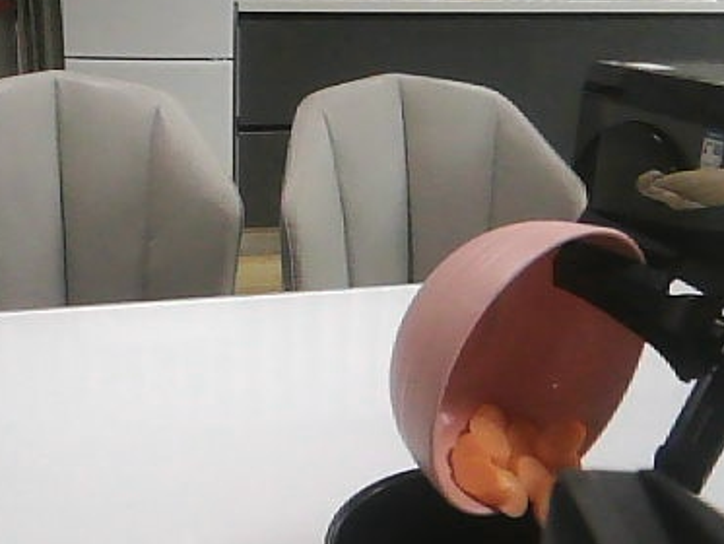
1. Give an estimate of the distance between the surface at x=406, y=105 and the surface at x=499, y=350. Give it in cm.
It comes to 100.2 centimeters.
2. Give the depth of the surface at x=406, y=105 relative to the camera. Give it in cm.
Approximately 142.8 centimeters.
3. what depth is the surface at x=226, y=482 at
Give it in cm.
Estimated at 63.0 centimeters.
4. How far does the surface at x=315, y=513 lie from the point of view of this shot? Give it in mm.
The surface at x=315, y=513 sits about 602 millimeters away.
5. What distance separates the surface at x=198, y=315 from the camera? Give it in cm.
Its depth is about 90.7 centimeters.
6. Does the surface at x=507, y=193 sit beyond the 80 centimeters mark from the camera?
Yes
